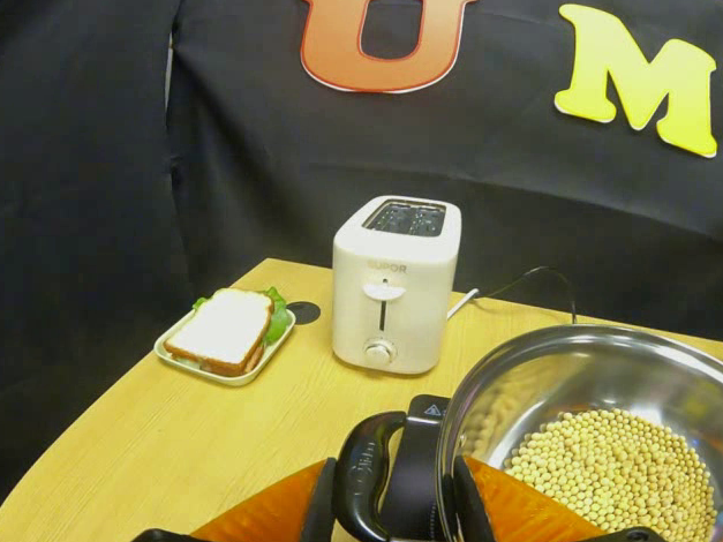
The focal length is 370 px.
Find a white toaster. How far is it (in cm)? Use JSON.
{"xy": [397, 241], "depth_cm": 33.2}
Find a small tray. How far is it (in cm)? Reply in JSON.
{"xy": [187, 366], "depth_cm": 33.3}
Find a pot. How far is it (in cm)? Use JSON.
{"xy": [577, 368], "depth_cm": 24.1}
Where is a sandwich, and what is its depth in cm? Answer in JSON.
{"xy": [223, 339], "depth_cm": 35.1}
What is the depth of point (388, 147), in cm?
56.4
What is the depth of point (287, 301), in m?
0.52
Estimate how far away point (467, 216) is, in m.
0.62
